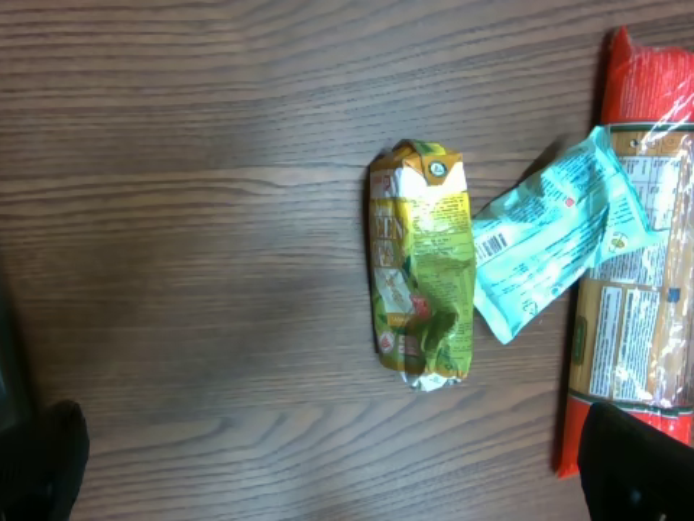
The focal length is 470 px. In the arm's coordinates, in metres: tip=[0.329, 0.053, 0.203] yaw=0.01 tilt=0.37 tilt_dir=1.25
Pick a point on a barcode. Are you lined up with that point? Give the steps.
Barcode: at (492, 246)
Where the gripper would land: (283, 277)
Error right in the image ~ 0.131 m
Error up in the image ~ 0.023 m
Image right, in the arm's axes = (cos(yaw), sin(yaw)) = (cos(0.01), sin(0.01)) = (1.000, 0.010)
Image up, in the arm's axes = (-sin(yaw), cos(yaw)) = (-0.010, 1.000)
Move = error right * image right + error up * image up = 0.131 * (1.000, 0.010) + 0.023 * (-0.010, 1.000) = (0.131, 0.024) m
Target = tip + move = (0.329, 0.053) + (0.131, 0.024) = (0.460, 0.077) m
Length of the move = sqrt(0.131**2 + 0.024**2) = 0.133 m
Lined up (within 0.02 m)? 0.133 >= 0.02, so no
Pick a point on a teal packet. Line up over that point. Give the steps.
Teal packet: at (566, 222)
Where the gripper would land: (283, 277)
Error right in the image ~ 0.175 m
Error up in the image ~ 0.039 m
Image right, in the arm's axes = (cos(yaw), sin(yaw)) = (cos(0.01), sin(0.01)) = (1.000, 0.010)
Image up, in the arm's axes = (-sin(yaw), cos(yaw)) = (-0.010, 1.000)
Move = error right * image right + error up * image up = 0.175 * (1.000, 0.010) + 0.039 * (-0.010, 1.000) = (0.175, 0.041) m
Target = tip + move = (0.329, 0.053) + (0.175, 0.041) = (0.504, 0.094) m
Length of the move = sqrt(0.175**2 + 0.041**2) = 0.180 m
Already lined up (within 0.02 m)? 0.180 >= 0.02, so no
